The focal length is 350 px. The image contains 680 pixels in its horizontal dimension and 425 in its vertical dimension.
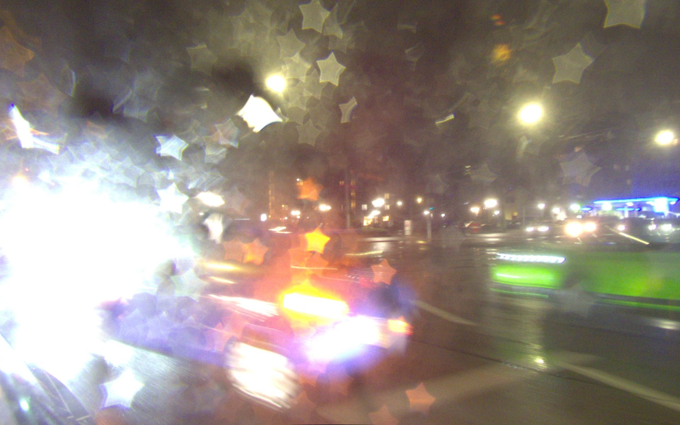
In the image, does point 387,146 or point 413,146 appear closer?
point 413,146

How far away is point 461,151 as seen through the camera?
5627 centimetres

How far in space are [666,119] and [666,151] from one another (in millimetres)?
79775

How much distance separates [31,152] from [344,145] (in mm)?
30341

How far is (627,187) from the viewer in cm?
7058

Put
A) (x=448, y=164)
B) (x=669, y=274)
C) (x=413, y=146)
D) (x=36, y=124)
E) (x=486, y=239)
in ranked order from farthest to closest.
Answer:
(x=413, y=146) → (x=448, y=164) → (x=36, y=124) → (x=486, y=239) → (x=669, y=274)

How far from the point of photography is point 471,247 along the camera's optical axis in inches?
805

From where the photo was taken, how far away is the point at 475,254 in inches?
796

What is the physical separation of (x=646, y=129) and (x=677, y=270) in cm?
4765

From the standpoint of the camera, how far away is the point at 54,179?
4098cm

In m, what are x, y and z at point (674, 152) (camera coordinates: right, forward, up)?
(71.01, 73.86, 12.06)

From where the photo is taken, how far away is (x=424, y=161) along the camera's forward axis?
2521 inches

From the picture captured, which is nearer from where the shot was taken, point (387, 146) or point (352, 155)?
point (352, 155)

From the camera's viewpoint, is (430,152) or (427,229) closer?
(427,229)

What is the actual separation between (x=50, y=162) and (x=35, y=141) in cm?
249

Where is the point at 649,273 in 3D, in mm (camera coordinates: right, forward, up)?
(3818, 4286, -736)

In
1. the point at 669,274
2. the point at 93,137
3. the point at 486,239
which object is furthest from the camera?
the point at 93,137

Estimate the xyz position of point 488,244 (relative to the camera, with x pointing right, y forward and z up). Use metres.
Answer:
(8.67, 19.86, -1.82)

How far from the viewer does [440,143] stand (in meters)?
62.8

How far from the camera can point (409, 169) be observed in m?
69.5

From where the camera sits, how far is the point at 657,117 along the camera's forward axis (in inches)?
662

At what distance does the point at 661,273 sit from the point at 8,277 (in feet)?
44.9

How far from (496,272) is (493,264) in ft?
6.45
